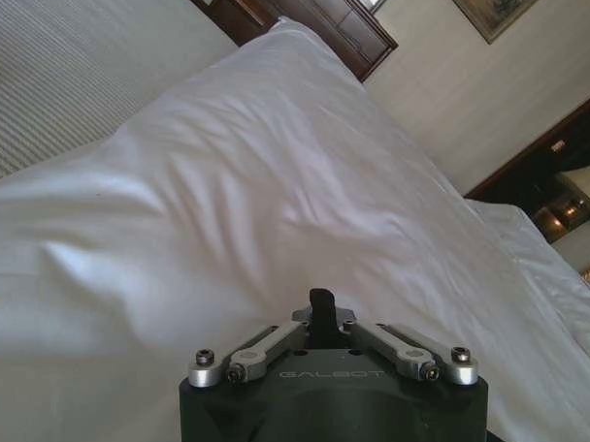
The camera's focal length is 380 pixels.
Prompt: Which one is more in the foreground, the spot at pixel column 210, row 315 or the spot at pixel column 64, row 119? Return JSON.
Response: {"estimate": "spot at pixel column 210, row 315"}

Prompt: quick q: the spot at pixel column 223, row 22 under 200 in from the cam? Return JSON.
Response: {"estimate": true}

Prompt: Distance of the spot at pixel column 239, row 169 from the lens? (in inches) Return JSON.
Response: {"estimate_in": 11.4}

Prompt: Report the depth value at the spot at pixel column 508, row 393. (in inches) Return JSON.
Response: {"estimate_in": 16.3}

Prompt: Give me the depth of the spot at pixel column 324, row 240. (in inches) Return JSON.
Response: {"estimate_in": 13.0}

